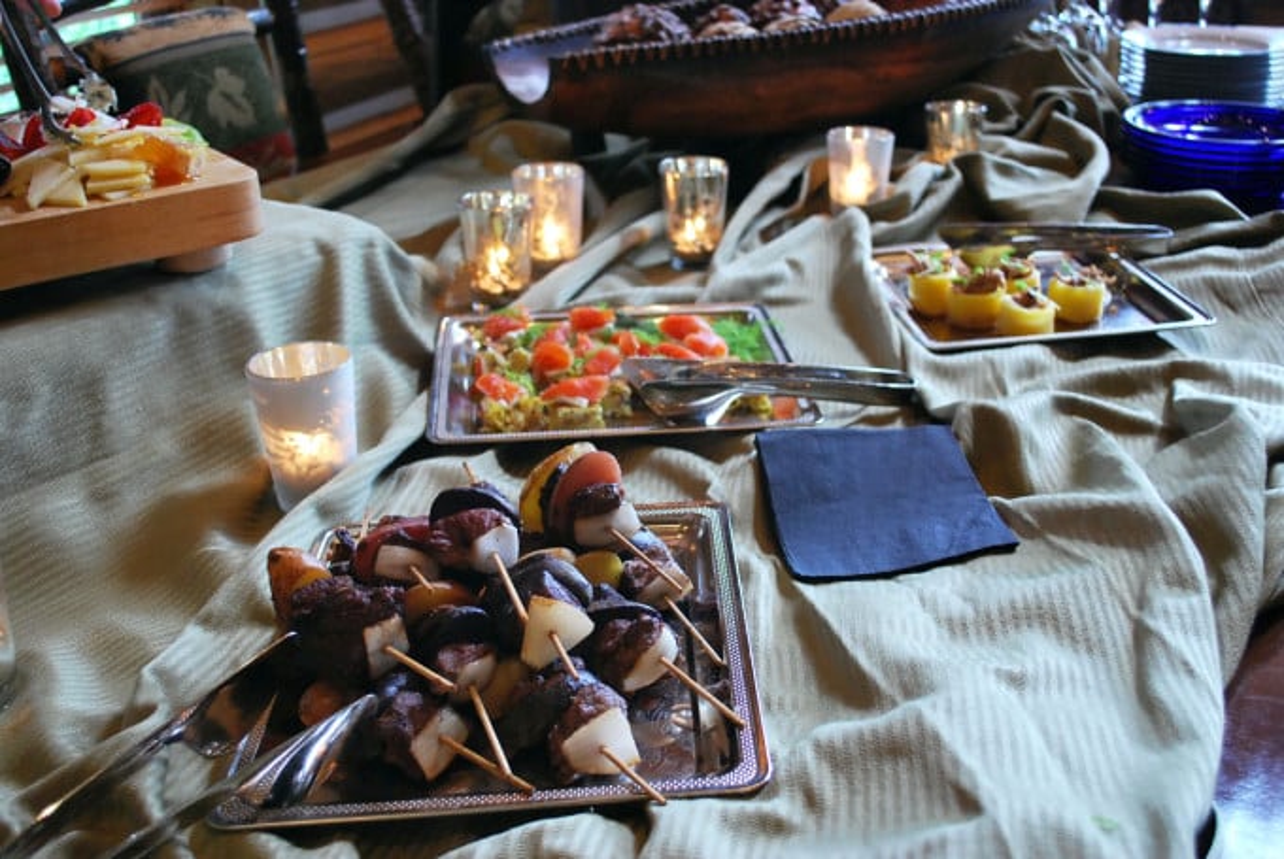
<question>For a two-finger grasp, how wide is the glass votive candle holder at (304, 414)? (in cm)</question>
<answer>About 5.5 centimetres, judging by the image.</answer>
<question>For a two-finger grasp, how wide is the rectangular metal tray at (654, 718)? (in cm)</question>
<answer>About 24.8 centimetres, judging by the image.</answer>
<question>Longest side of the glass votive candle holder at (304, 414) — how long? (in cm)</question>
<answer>That's around 8.5 centimetres.</answer>
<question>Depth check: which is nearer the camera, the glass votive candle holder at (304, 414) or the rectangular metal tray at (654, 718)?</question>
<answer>The nearer one is the rectangular metal tray.</answer>
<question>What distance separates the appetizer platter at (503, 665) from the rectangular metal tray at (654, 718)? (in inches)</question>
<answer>Looks like 2.9 inches.</answer>
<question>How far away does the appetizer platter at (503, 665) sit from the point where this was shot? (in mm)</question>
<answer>The camera is 827 millimetres from the appetizer platter at (503, 665).</answer>
